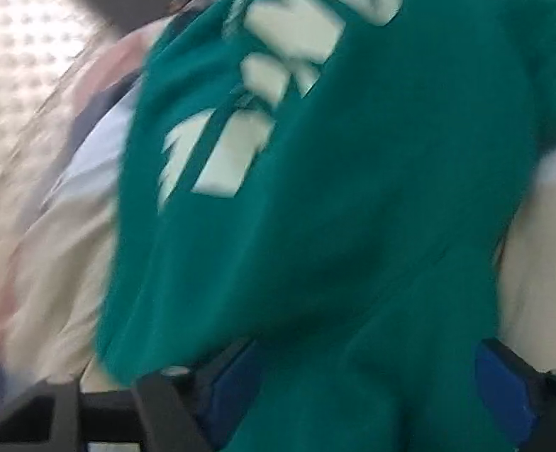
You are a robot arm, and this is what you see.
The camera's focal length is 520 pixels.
Operator: ok so pixel (77, 21) and pixel (89, 213), which one is further away from the camera in this shot
Robot: pixel (77, 21)
Operator: Could you estimate how far pixel (83, 150) is from the camera?
Robot: 650 millimetres
Operator: I'd like to know which is nearer the camera: pixel (30, 270) or pixel (58, 400).
Robot: pixel (58, 400)
Operator: Work out how far pixel (85, 224) is from the camera's viewpoint.
Robot: 609 millimetres
Operator: Tell me how far into the scene pixel (8, 362) sits, measured from the camera.
Robot: 559 millimetres
